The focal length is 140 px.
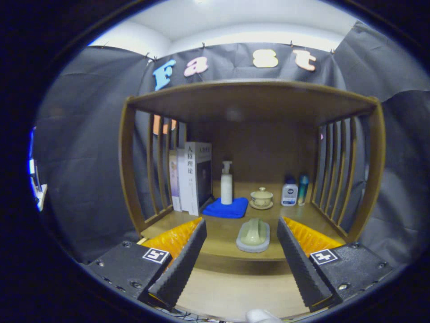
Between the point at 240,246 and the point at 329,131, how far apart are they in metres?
0.468

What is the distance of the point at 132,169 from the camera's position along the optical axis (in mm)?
318

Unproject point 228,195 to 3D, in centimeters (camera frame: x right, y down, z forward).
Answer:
(4.7, 14.4, 53.2)

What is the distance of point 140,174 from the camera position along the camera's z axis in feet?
3.704

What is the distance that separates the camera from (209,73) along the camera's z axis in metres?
0.918

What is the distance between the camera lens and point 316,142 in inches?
17.68

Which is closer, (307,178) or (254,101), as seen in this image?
(254,101)

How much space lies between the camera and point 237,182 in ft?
1.871

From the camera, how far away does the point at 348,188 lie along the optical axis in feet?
0.750

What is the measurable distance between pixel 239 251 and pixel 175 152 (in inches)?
14.47

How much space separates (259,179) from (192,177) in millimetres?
263

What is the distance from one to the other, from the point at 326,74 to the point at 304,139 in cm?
78.5

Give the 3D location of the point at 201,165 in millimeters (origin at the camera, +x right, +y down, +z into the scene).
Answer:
(-45, 18, 486)

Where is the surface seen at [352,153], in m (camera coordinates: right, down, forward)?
(0.318, -0.024, 0.221)

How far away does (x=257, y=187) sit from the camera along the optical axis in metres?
0.548

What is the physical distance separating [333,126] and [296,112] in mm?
145

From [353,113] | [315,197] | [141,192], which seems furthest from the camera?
[141,192]

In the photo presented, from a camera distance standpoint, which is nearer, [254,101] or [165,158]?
[254,101]

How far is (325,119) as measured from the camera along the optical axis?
12.88 inches

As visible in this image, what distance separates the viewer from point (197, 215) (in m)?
0.450

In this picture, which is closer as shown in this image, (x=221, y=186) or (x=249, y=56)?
(x=221, y=186)

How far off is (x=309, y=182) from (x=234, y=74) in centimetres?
94.5

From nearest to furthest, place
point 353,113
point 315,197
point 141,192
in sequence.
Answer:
point 353,113 → point 315,197 → point 141,192
